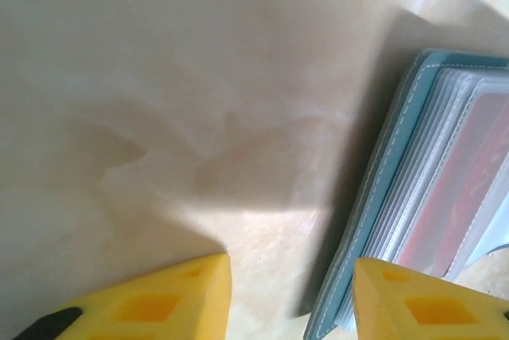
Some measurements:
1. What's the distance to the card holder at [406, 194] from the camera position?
100 mm.
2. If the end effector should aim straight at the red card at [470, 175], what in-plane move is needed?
57 mm right, 11 mm up.
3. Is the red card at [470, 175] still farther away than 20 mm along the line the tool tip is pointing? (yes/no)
Yes.
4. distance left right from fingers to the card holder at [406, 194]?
31 mm right.
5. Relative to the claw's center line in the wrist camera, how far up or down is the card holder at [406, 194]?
15 mm up.
